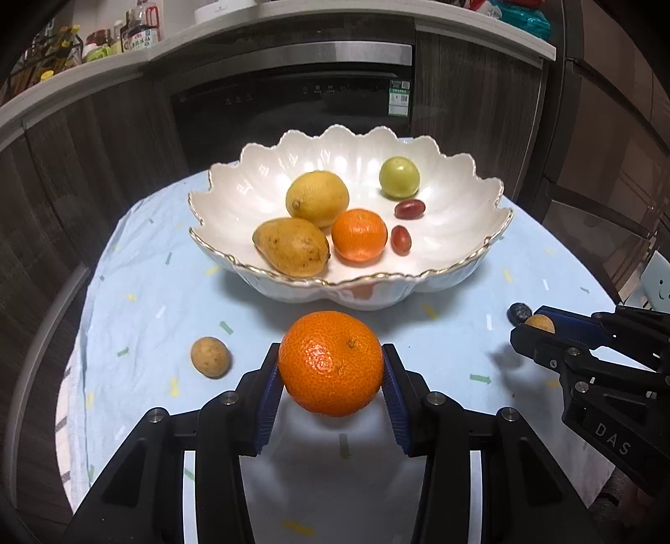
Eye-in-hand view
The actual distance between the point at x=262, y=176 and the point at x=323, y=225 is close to 111 mm.
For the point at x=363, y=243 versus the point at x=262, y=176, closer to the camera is the point at x=363, y=243.
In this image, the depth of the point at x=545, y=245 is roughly 224 mm.
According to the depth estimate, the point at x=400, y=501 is 97 mm from the camera.
